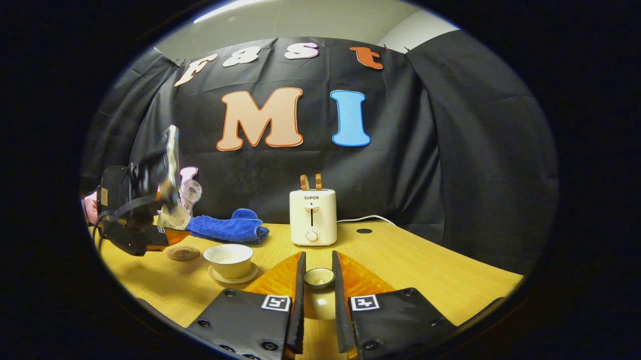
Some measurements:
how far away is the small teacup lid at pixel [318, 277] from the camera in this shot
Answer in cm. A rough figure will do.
11
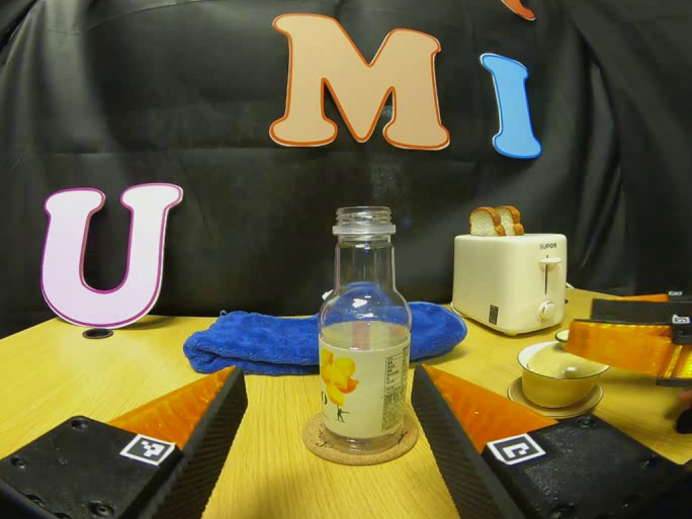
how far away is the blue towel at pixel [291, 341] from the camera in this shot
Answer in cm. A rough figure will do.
37
